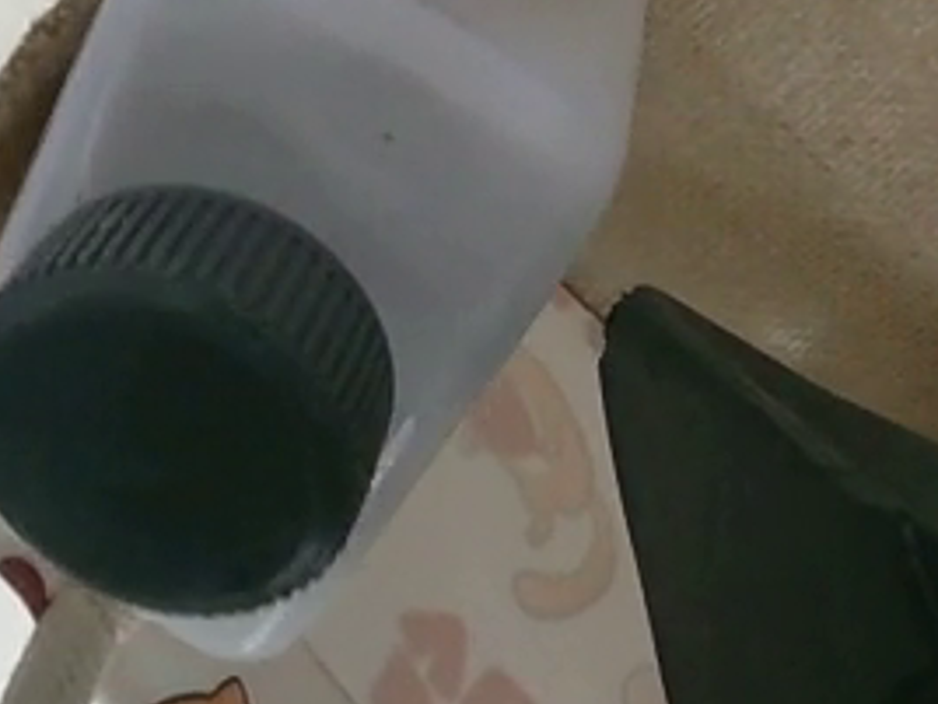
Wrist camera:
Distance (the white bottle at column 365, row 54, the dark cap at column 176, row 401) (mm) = 32
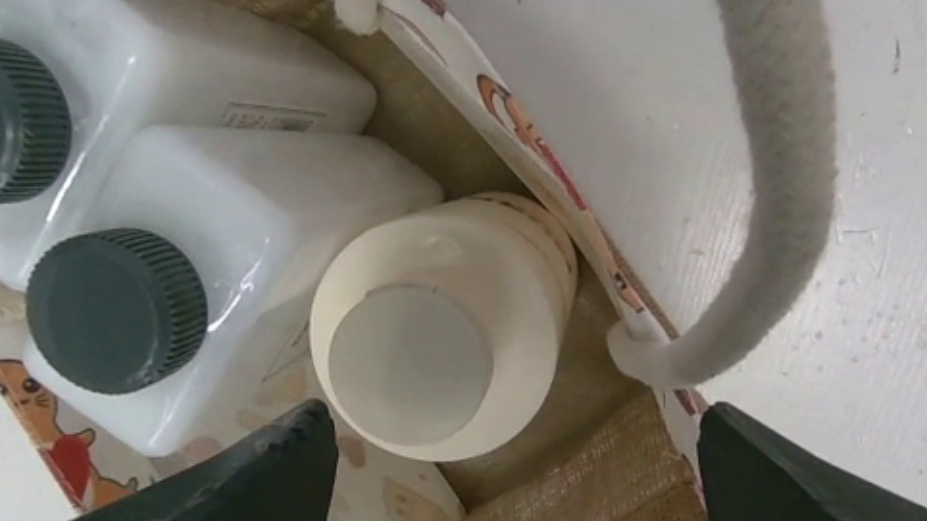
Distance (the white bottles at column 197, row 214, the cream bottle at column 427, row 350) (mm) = 61
